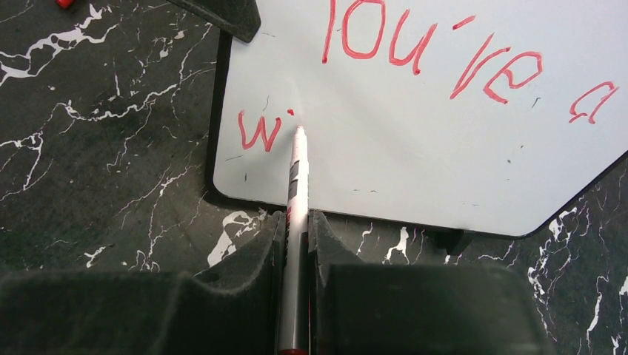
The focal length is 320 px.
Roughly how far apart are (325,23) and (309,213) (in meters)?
0.093

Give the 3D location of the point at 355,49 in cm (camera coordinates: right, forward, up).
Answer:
(2.1, 16.6, 6.8)

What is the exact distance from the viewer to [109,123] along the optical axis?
23.6cm

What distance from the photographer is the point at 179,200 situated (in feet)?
0.790

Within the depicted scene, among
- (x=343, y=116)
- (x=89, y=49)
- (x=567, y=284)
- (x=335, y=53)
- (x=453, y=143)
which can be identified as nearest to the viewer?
(x=335, y=53)

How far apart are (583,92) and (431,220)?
0.132 meters

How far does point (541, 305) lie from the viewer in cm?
33.3

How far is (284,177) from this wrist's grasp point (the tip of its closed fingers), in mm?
77

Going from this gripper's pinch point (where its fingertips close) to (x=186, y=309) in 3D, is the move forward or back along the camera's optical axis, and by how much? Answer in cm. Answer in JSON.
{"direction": "back", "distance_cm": 10.9}

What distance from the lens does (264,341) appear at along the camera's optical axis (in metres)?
0.077

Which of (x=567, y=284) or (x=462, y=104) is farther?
(x=567, y=284)

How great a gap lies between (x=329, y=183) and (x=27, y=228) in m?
0.202

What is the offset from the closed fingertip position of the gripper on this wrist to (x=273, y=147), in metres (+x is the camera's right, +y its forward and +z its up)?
(-0.018, 0.054, 0.039)

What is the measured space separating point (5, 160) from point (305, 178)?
0.208m

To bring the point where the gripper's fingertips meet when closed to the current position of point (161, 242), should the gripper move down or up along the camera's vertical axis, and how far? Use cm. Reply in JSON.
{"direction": "down", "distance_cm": 2.7}

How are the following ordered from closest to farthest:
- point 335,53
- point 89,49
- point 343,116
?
point 335,53, point 343,116, point 89,49

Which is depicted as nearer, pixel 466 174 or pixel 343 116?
pixel 343 116

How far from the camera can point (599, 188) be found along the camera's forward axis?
40.1 centimetres

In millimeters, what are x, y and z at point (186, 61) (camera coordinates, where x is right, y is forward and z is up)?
(-106, 264, 99)

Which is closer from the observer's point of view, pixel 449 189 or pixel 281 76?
pixel 281 76

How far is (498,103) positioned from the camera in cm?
19.5

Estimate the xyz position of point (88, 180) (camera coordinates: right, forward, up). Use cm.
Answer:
(-15.9, 22.4, 0.0)

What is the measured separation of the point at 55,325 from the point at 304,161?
0.461 feet

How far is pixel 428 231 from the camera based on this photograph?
306 mm

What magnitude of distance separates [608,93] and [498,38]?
0.302 ft

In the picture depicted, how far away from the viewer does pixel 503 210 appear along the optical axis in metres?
0.267

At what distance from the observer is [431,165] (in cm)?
22.6
